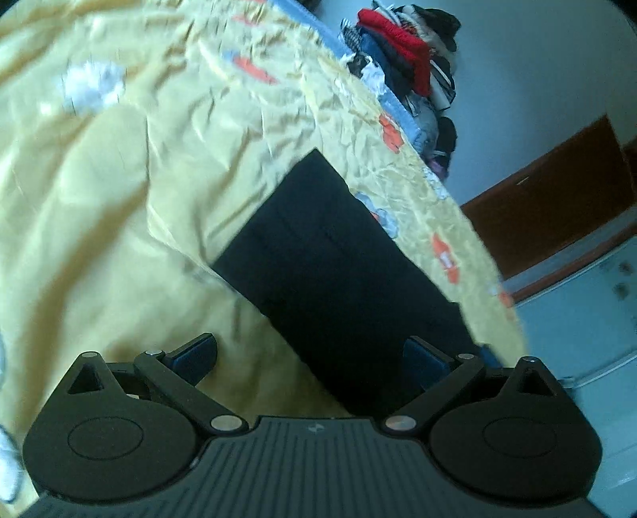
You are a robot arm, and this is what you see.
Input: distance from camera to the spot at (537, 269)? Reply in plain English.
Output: The spot at (537, 269) sits 211.8cm from the camera.
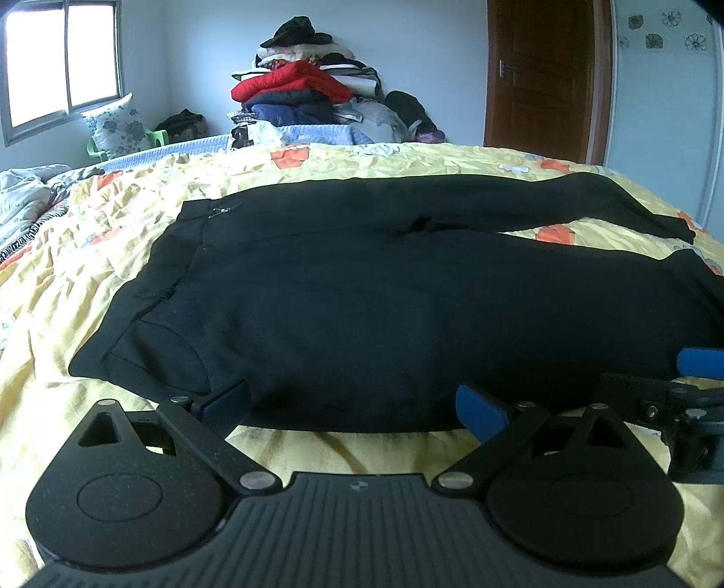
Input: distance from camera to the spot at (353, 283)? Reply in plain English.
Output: The spot at (353, 283) sits 23.6cm from the camera.
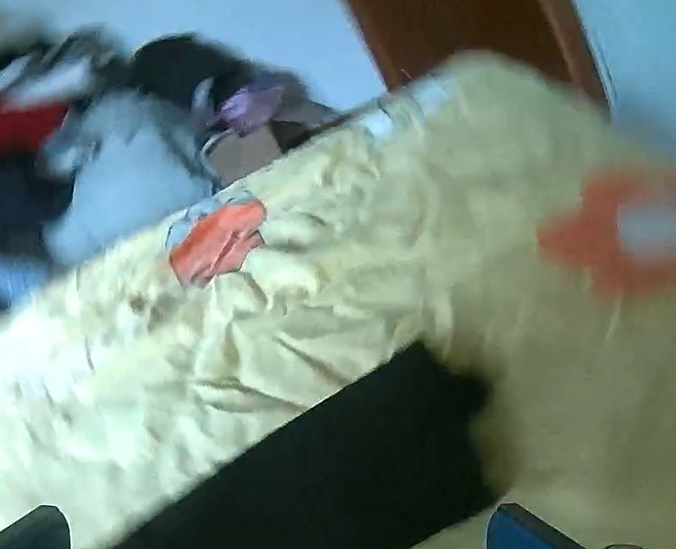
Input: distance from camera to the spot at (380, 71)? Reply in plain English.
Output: The spot at (380, 71) sits 227.8cm from the camera.
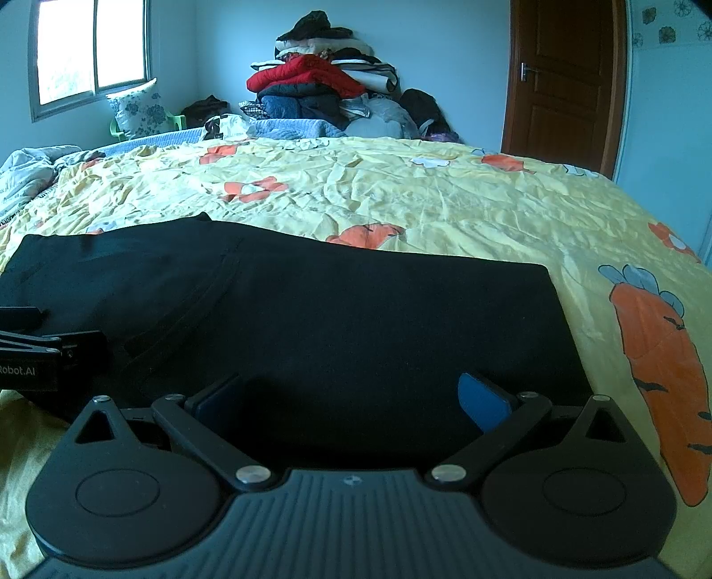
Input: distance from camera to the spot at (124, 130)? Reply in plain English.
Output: The spot at (124, 130) sits 163.5cm from the camera.
